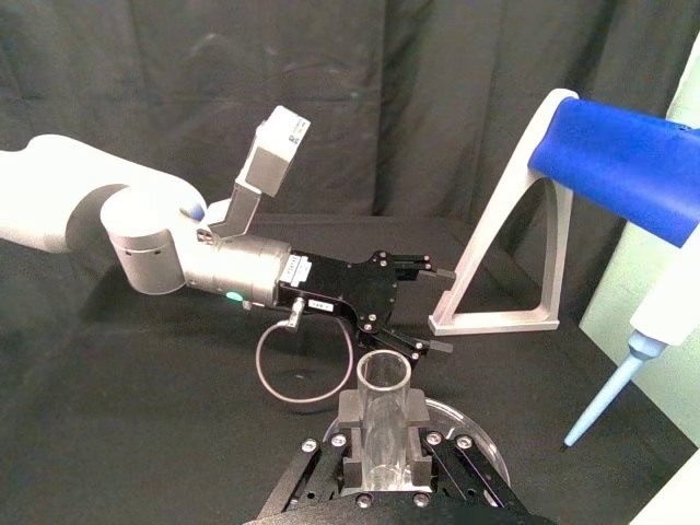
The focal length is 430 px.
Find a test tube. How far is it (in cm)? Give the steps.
Pixel: (383, 369)
Opposite edges: (361, 420), (406, 420)
Size in pixels = 406 − 361 = 45 px
Physical size ≈ 1.4 cm
Depth = focal length × physical size ÷ size in pixels = 430 × 1.4 ÷ 45 = 13.4 cm
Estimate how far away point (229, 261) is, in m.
0.35
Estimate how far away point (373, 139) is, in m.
0.75
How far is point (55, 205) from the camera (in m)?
0.35
